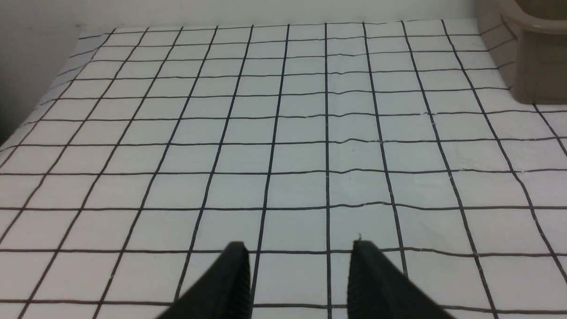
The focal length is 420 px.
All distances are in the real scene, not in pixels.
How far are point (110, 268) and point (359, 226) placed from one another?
17.4cm

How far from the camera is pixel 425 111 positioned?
39.6 centimetres

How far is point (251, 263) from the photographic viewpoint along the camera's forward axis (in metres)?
0.284

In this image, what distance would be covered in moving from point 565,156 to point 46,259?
401mm

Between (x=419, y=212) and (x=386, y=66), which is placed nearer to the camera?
(x=419, y=212)

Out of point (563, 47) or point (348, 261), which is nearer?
point (348, 261)

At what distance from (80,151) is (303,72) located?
23.7 centimetres

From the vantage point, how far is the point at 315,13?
1.794 ft

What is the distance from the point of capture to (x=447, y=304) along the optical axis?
0.251 m

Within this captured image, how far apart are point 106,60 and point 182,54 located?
92 mm

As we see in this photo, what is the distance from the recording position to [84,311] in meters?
0.266

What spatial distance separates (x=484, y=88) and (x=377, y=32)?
6.22 inches

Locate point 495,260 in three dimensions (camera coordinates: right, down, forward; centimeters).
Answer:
(13.7, 6.6, 27.1)

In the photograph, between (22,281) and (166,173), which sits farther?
(166,173)

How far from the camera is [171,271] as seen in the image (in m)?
0.284

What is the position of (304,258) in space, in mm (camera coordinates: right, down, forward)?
(14, 67, 283)

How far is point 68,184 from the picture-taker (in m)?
0.356

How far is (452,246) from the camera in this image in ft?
0.926

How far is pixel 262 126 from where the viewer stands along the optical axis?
0.397 meters

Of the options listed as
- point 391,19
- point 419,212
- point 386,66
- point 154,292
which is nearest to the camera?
point 154,292

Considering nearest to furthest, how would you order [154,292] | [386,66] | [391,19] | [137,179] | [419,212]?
[154,292] → [419,212] → [137,179] → [386,66] → [391,19]

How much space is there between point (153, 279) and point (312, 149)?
0.167 m

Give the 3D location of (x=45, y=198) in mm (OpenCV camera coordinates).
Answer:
(-192, 31, 345)
